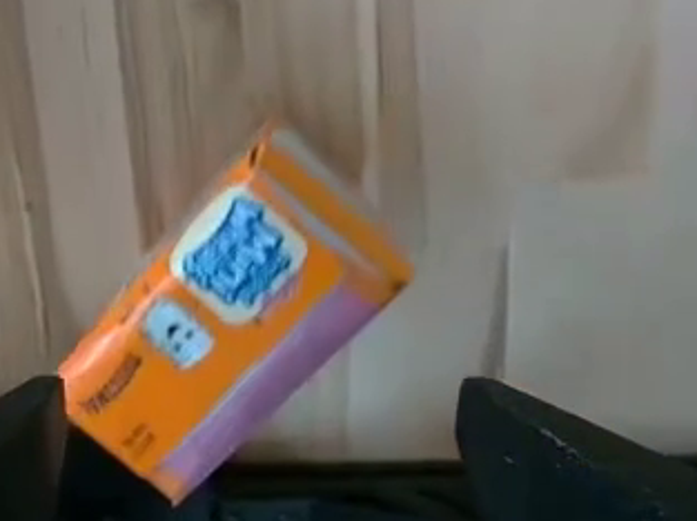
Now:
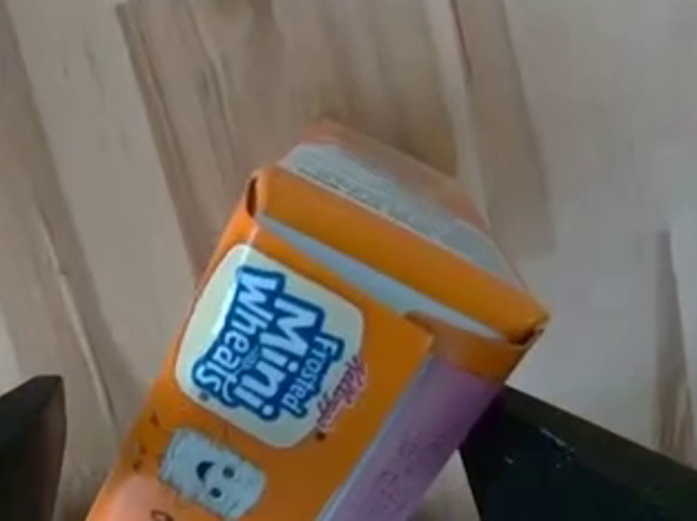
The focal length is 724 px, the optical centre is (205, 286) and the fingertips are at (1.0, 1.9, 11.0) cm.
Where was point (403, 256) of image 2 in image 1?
[340, 215]
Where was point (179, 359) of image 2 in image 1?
[174, 252]
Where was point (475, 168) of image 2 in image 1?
[377, 176]
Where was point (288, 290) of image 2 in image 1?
[264, 219]
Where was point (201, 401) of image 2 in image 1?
[184, 283]
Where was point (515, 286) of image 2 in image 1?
[400, 253]
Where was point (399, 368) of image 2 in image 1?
[320, 286]
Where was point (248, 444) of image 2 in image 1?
[208, 317]
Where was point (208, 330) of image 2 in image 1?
[201, 236]
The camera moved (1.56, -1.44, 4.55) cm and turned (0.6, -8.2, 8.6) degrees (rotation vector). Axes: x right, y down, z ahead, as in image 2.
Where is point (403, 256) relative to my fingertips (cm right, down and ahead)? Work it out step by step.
Same point in image 1: (340, 215)
Lens distortion: small
With the camera's turn undone = (340, 215) rotated by (-0.6, 8.2, -8.6) degrees = (438, 192)
Disparity in y = 192 - 256 = -64 px
Pixels from centre = 192 - 286 = -94 px
Depth = (focal length · move down - pixels from centre · move ahead) / disparity = (724 · (-1.44) - (-94) · 4.55) / (-64) = (-1042.56 - (-427.7)) / (-64) = -614.86 / (-64) = 9.6 cm
Right of the camera = (x - centre x) · depth / focal length = (403 - 205) · 9.6 / 724 = 2.6 cm
Down from the camera = (y - centre y) · depth / focal length = (256 - 286) · 9.6 / 724 = -0.4 cm
From the fingertips = (right, down, depth) - fingertips = (2.6, -0.4, 9.6) - (1.0, 1.9, 11.0) = (1.6, -2.3, -1.4) cm
Is that point where the fingertips would close? no
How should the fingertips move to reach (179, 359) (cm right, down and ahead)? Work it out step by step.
Same point in image 1: (174, 252)
Lens distortion: small
With the camera's turn undone = (174, 252) rotated by (-0.6, 8.2, -8.6) degrees = (273, 257)
Disparity in y = 257 - 359 = -102 px
Pixels from centre = 257 - 286 = -29 px
Depth = (focal length · move down - pixels from centre · move ahead) / disparity = (724 · (-1.44) - (-29) · 4.55) / (-102) = (-1042.56 - (-131.95)) / (-102) = -910.61 / (-102) = 8.9 cm
Right of the camera = (x - centre x) · depth / focal length = (179 - 205) · 8.9 / 724 = -0.3 cm
Down from the camera = (y - centre y) · depth / focal length = (359 - 286) · 8.9 / 724 = 0.9 cm
From the fingertips = (right, down, depth) - fingertips = (-0.3, 0.9, 8.9) - (1.0, 1.9, 11.0) = (-1.3, -1.0, -2.1) cm
Is that point where the fingertips would close? maybe
